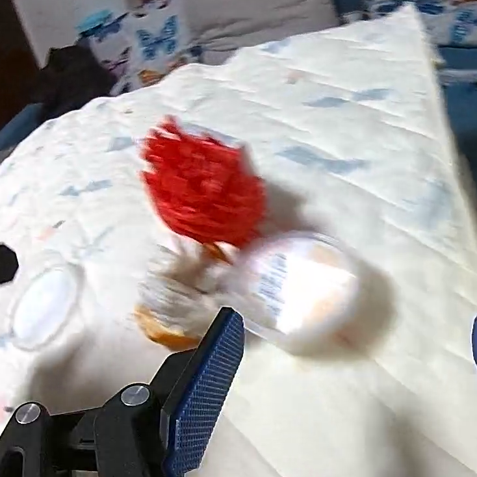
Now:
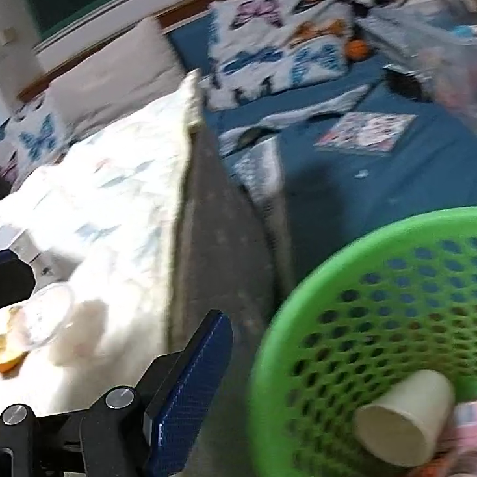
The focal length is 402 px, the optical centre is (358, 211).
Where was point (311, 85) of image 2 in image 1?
[471, 48]
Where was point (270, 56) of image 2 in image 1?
[430, 8]
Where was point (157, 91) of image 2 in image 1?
[303, 14]
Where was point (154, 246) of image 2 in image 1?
[448, 207]
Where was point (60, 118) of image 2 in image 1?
[186, 22]
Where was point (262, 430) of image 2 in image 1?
out of view
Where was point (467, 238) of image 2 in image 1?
out of view
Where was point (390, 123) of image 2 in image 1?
out of view
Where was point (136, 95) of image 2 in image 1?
[276, 14]
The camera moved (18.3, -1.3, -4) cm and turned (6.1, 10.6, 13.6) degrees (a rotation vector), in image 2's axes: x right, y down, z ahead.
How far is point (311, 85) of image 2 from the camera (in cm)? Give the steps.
Match in image 1: (471, 48)
Lens distortion: too large to triangulate
Depth ≈ 138.3 cm
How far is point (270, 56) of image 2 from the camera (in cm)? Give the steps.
Match in image 1: (430, 8)
Lens distortion: too large to triangulate
Depth ≈ 142.5 cm
